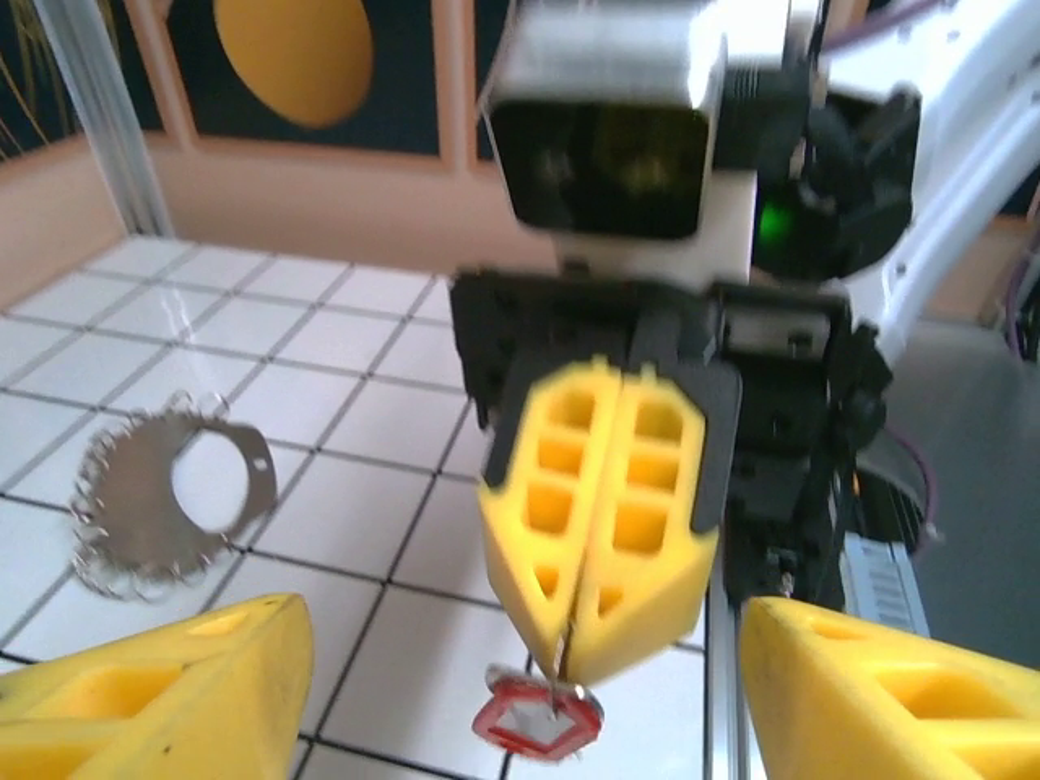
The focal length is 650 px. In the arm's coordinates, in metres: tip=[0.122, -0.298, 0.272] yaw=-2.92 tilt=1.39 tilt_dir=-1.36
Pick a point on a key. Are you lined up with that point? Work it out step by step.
Key: at (537, 717)
Spot straight below the gripper: below the image
Gap right in the image ≈ 0.004 m
Gap up in the image ≈ 0.011 m
Image right, in the arm's axes = (cos(yaw), sin(yaw)) = (cos(-2.92), sin(-2.92)) = (-0.976, -0.220)
Image up, in the arm's axes = (-sin(yaw), cos(yaw)) = (0.220, -0.976)
Move = gap right * image right + gap up * image up = 0.004 * (-0.976, -0.220) + 0.011 * (0.220, -0.976) = (-0.001, -0.012) m
Goal = tip + move = (0.122, -0.298) + (-0.001, -0.012) = (0.121, -0.310) m
Distance to move = sqrt((-0.001)^2 + (-0.012)^2) = 0.012 m
Lined up (within 0.02 m)? 0.012 < 0.02, so yes
